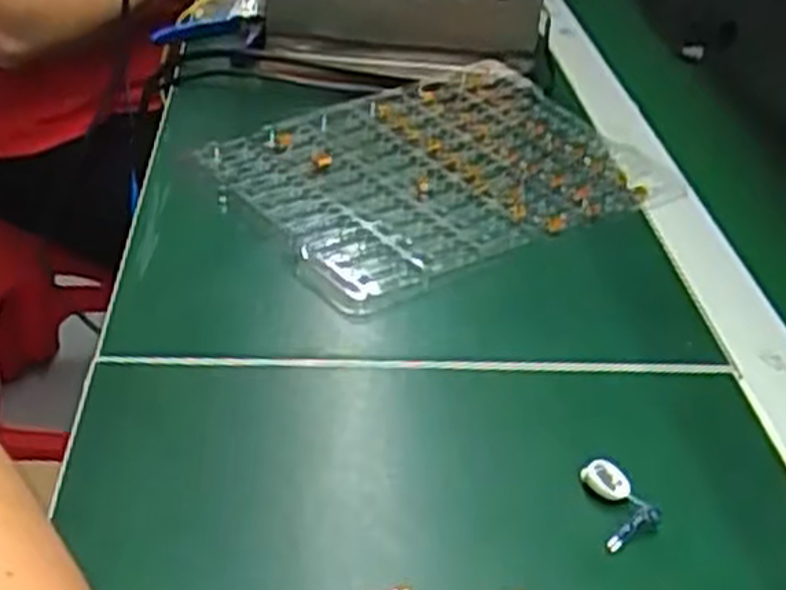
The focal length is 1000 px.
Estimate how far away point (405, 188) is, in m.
0.606
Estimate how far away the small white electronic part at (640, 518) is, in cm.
39.0
